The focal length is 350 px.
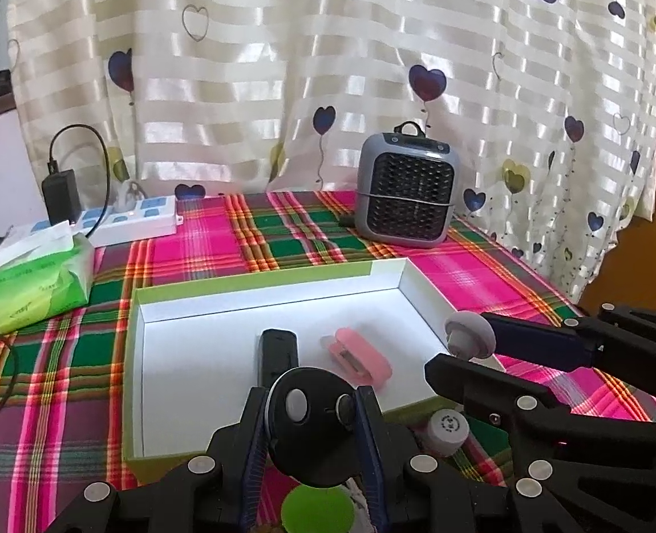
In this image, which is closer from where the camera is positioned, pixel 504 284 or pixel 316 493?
pixel 316 493

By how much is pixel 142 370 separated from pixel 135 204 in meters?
0.275

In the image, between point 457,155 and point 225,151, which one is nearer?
point 457,155

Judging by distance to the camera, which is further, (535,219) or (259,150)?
(535,219)

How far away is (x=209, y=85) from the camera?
409mm

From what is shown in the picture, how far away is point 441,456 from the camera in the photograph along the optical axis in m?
0.187

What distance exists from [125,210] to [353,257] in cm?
29.2

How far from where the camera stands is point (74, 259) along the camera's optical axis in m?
0.264

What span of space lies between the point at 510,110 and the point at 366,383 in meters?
0.612

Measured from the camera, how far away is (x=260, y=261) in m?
0.366

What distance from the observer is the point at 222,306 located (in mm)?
277

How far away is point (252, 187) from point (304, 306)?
0.962ft

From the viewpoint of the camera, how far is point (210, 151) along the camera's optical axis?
46.6cm

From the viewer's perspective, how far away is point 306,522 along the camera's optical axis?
0.125 meters

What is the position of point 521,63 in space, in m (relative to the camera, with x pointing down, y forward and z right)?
(-0.395, 0.511, 0.365)

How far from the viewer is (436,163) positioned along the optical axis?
0.369 m

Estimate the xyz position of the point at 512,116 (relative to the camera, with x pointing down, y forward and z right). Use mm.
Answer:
(-303, 576, 360)

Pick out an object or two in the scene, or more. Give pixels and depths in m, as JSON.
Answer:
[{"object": "curtain", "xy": [339, 62], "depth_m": 0.439}]
